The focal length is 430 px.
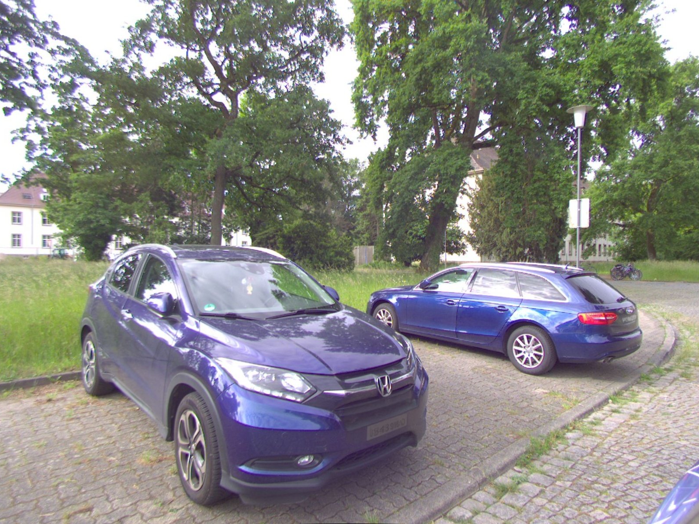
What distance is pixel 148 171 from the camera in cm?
1850

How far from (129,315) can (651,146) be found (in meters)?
60.7

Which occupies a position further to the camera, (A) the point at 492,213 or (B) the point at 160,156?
(A) the point at 492,213

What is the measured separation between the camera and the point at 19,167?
40.7m

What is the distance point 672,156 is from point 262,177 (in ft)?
156

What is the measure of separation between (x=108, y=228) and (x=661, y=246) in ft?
185

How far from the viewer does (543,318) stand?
572 centimetres

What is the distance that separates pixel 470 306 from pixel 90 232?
44.7 m

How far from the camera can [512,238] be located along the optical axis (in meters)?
39.8

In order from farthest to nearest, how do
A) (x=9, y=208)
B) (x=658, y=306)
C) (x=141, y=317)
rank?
(x=9, y=208), (x=658, y=306), (x=141, y=317)

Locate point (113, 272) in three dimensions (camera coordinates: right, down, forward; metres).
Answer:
(-2.47, 0.11, 4.57)

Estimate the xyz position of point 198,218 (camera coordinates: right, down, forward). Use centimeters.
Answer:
(-1502, -419, 4346)

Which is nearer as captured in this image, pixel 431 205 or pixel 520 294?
pixel 520 294

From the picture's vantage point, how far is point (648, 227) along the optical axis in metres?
45.9

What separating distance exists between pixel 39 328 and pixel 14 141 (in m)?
47.9

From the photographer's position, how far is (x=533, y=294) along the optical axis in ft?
19.4

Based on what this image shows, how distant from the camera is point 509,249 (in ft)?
137

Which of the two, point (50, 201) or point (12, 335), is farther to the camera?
point (50, 201)

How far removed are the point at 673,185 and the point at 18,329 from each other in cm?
5289

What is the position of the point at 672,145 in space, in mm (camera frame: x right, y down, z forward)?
(33583, -11660, 44620)

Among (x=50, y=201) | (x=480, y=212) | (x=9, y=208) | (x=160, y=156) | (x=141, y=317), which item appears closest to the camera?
(x=141, y=317)

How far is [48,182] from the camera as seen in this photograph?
41.9 metres

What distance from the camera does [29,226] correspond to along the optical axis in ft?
253
